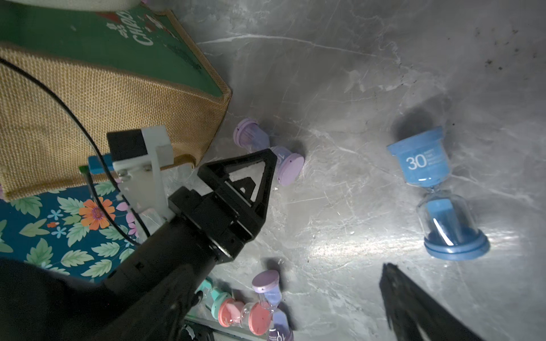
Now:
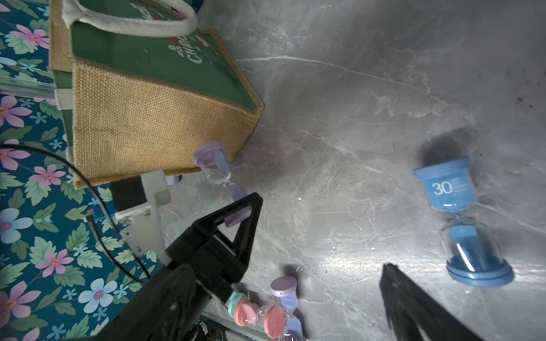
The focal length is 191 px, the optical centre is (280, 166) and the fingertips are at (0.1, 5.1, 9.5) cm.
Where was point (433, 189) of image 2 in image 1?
[407, 164]
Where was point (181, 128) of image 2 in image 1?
[133, 120]
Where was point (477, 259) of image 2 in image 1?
[453, 232]
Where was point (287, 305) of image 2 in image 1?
[271, 299]
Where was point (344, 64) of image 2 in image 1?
[311, 38]
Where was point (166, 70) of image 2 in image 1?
[104, 53]
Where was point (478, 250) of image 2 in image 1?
[454, 223]
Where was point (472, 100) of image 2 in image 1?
[442, 67]
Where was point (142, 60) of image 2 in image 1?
[68, 40]
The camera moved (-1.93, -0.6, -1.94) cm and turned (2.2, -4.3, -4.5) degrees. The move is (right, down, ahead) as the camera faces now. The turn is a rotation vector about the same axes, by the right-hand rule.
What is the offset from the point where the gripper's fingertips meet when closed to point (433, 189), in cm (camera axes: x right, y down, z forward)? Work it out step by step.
Match in image 1: (407, 164)
Lens distortion: small
Corrected for the turn = (407, 164) rotated by (-2.2, 4.3, 4.5) degrees = (428, 183)
Disparity in y = 183 - 189 = -6 px, too small to triangulate
Depth: about 17.6 cm
Right of the camera = (x - centre x) * depth / focal length = (433 - 280) * 17.6 / 191 = 14.1 cm
Down from the camera = (y - centre y) * depth / focal length = (189 - 166) * 17.6 / 191 = 2.1 cm
Offset = (right, down, depth) - fingertips = (14.1, 2.1, 17.6) - (0.1, 5.1, 9.5) = (14.0, -3.0, 8.1) cm
Between the fingers? no
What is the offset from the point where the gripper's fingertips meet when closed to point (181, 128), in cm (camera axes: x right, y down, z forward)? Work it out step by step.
Match in image 1: (133, 120)
Lens distortion: small
Corrected for the turn = (133, 120) rotated by (-2.2, 4.3, 4.5) degrees = (159, 120)
Disparity in x = 159 - 181 = -22 px
Pixels from centre = 159 - 280 = -121 px
Depth = (focal length * move right - pixels from centre * move ahead) / disparity = (191 * (-1.93) - (-121) * (-1.94)) / (-22) = (-368.63 - 234.74) / (-22) = -603.37 / (-22) = 27.4 cm
Right of the camera: about -14.3 cm
Down from the camera: about -5.2 cm
Offset = (right, down, depth) - fingertips = (-14.3, -5.2, 27.4) - (0.1, 5.1, 9.5) = (-14.4, -10.3, 17.9) cm
Between the fingers? no
